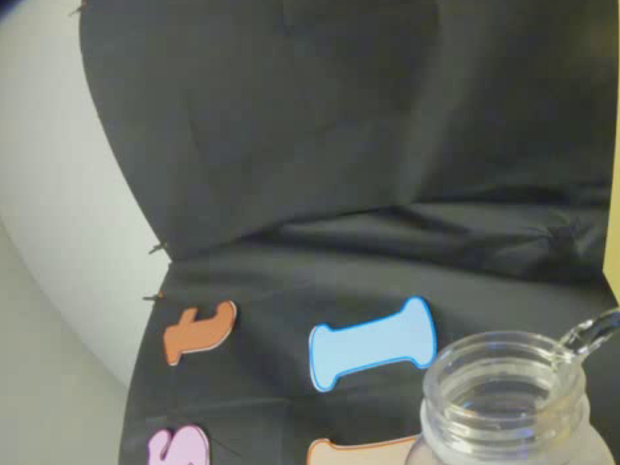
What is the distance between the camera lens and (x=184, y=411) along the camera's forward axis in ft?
3.355

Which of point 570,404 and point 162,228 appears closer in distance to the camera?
point 570,404

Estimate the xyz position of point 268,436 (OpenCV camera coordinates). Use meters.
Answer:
(-0.119, 0.450, 0.808)

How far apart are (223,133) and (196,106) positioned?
0.117 metres

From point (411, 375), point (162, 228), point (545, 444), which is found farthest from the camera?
point (162, 228)

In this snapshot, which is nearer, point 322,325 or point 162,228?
point 322,325

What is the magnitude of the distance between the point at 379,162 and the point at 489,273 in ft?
1.329

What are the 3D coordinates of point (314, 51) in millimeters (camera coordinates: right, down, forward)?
(-41, -430, 846)

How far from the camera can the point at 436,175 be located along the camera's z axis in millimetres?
985

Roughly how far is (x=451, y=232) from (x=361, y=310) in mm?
292

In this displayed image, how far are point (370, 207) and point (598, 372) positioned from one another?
733 millimetres

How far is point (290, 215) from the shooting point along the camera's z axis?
1241 mm

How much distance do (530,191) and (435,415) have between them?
96.9 cm

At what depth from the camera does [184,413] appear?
1016 mm

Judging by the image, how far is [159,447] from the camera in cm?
99.4

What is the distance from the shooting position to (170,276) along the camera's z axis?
5.315ft

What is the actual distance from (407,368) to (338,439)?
19.8cm

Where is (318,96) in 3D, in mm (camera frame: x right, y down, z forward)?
(-13, -342, 934)

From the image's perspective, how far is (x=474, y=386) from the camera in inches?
3.45

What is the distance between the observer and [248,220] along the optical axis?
1.305 meters

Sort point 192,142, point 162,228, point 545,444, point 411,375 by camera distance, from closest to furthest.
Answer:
point 545,444 → point 411,375 → point 192,142 → point 162,228

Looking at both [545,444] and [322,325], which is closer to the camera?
[545,444]

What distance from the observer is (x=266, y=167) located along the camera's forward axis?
113.5 centimetres
